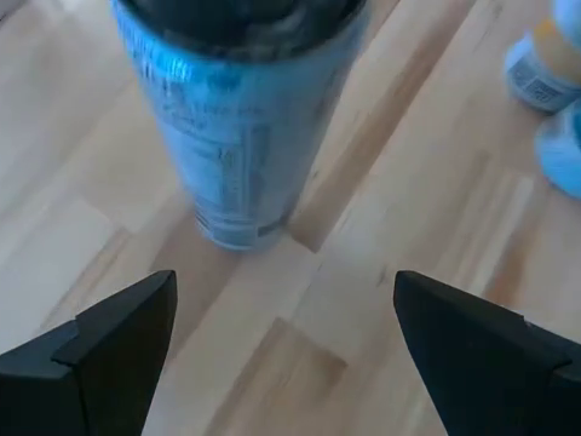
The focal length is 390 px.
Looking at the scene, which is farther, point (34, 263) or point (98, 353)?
point (34, 263)

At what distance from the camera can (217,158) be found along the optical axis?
3.90 inches

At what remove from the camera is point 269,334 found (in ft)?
0.665

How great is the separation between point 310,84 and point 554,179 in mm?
218

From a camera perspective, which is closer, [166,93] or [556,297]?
[166,93]

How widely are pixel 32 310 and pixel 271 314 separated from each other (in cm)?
12.5

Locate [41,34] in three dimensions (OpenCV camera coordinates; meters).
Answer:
(-0.161, -0.119, 0.239)

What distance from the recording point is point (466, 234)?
23.2 cm

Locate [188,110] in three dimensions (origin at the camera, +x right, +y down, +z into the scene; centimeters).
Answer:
(-2.1, -2.2, 8.0)

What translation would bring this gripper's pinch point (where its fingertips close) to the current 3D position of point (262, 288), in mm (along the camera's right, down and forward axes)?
(-16, 18, 99)

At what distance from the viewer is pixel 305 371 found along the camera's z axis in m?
0.200

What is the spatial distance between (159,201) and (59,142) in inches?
2.80

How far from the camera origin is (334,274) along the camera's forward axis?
21.6 centimetres

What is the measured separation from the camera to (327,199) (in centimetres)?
22.8

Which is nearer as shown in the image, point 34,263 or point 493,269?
point 34,263

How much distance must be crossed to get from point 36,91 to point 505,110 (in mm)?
293

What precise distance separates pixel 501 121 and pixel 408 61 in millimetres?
70

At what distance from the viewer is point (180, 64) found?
69 millimetres

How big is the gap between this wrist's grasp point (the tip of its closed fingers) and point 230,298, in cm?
10.3

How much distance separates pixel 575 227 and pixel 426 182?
0.089 meters

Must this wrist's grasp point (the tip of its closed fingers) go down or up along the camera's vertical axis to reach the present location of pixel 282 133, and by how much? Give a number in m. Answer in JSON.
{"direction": "up", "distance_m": 0.040}

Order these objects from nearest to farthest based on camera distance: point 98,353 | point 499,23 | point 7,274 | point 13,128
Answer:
1. point 98,353
2. point 7,274
3. point 13,128
4. point 499,23

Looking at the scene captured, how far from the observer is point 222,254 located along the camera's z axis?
0.694ft

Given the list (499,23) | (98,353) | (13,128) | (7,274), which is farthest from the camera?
(499,23)

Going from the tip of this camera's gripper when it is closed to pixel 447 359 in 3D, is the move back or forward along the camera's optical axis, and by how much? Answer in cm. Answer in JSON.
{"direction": "back", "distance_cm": 2.4}

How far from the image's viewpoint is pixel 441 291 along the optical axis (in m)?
0.094

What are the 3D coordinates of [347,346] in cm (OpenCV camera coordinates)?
(2.9, 6.7, 20.6)
